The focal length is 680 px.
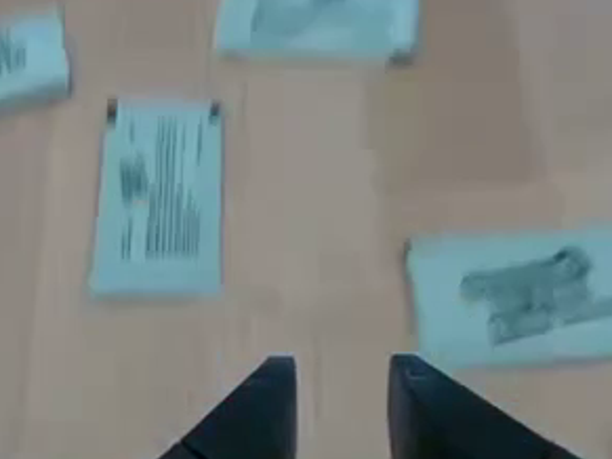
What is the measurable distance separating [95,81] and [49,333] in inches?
3.25

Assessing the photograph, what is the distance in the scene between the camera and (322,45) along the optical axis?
0.710 feet

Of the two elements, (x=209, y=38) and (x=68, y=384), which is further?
(x=209, y=38)

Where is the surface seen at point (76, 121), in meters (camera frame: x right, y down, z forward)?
(-0.070, -0.033, 0.204)

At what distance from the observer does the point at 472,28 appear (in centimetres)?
21.9

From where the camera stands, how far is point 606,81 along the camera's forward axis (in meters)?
0.21

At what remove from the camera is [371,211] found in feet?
0.62

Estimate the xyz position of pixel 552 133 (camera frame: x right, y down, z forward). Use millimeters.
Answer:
(70, -27, 202)

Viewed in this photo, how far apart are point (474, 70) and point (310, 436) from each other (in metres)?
0.12

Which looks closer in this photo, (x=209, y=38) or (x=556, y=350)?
(x=556, y=350)

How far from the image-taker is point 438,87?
209mm

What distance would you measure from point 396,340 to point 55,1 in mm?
159

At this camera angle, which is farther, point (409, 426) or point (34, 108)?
point (34, 108)

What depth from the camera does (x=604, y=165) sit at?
0.646 ft

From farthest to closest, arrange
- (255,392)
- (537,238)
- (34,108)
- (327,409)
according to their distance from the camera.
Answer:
1. (34,108)
2. (537,238)
3. (327,409)
4. (255,392)

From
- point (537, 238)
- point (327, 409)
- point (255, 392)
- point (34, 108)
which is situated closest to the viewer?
point (255, 392)

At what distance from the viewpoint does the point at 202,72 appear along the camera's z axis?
0.21m

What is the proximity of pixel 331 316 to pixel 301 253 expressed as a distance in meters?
0.02

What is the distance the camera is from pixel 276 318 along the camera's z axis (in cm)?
17.6

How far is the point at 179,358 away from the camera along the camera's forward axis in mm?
171

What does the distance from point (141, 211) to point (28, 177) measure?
37 millimetres

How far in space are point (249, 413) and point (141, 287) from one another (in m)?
0.11

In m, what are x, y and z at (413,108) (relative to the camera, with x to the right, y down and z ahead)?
(0.031, -0.035, 0.206)
